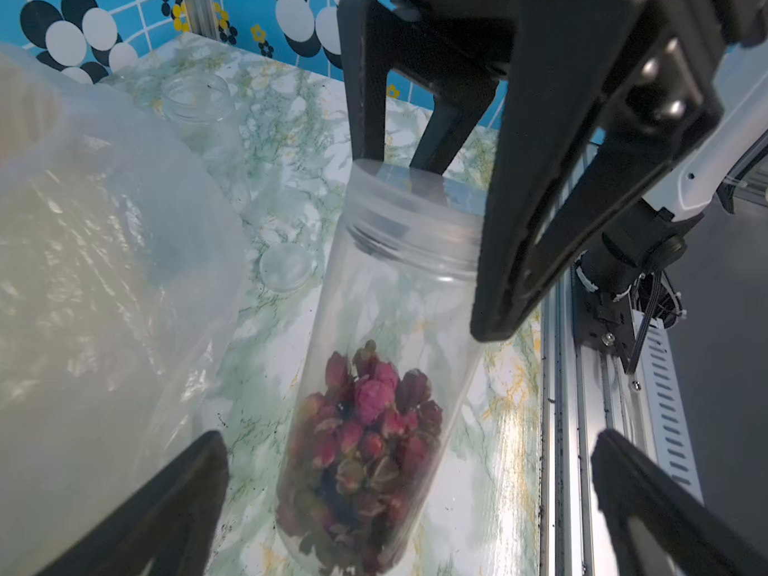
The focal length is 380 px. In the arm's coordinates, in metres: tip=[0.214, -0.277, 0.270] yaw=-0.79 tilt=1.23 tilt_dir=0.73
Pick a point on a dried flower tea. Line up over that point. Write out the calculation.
Dried flower tea: at (365, 446)
Where the gripper would land: (385, 486)
Offset right in the image ~ -0.008 m
Offset up in the image ~ 0.008 m
Image right, in the arm's axes = (cos(yaw), sin(yaw)) = (cos(-0.79), sin(-0.79)) = (0.704, -0.710)
Image up, in the arm's axes = (-sin(yaw), cos(yaw)) = (0.710, 0.704)
Move = offset right * image right + offset up * image up = -0.008 * (0.704, -0.710) + 0.008 * (0.710, 0.704) = (0.000, 0.011) m
Target = tip + move = (0.214, -0.277) + (0.000, 0.011) = (0.214, -0.266) m
Length of the move = sqrt(0.000**2 + 0.011**2) = 0.011 m
Already lined up (within 0.02 m)? 0.011 < 0.02, so yes
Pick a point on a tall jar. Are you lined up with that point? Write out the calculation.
Tall jar: at (388, 328)
Where the gripper would land: (385, 486)
Offset right in the image ~ -0.005 m
Offset up in the image ~ 0.028 m
Image right, in the arm's axes = (cos(yaw), sin(yaw)) = (cos(-0.79), sin(-0.79)) = (0.704, -0.710)
Image up, in the arm's axes = (-sin(yaw), cos(yaw)) = (0.710, 0.704)
Move = offset right * image right + offset up * image up = -0.005 * (0.704, -0.710) + 0.028 * (0.710, 0.704) = (0.016, 0.023) m
Target = tip + move = (0.214, -0.277) + (0.016, 0.023) = (0.230, -0.254) m
Length of the move = sqrt(0.016**2 + 0.023**2) = 0.028 m
Lined up (within 0.02 m)? 0.028 >= 0.02, so no
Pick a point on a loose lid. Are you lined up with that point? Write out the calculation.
Loose lid: at (285, 268)
Where the gripper would land: (385, 486)
Offset right in the image ~ -0.097 m
Offset up in the image ~ 0.246 m
Image right, in the arm's axes = (cos(yaw), sin(yaw)) = (cos(-0.79), sin(-0.79)) = (0.704, -0.710)
Image up, in the arm's axes = (-sin(yaw), cos(yaw)) = (0.710, 0.704)
Move = offset right * image right + offset up * image up = -0.097 * (0.704, -0.710) + 0.246 * (0.710, 0.704) = (0.106, 0.242) m
Target = tip + move = (0.214, -0.277) + (0.106, 0.242) = (0.320, -0.035) m
Length of the move = sqrt(0.106**2 + 0.242**2) = 0.264 m
Lined up (within 0.02 m)? 0.264 >= 0.02, so no
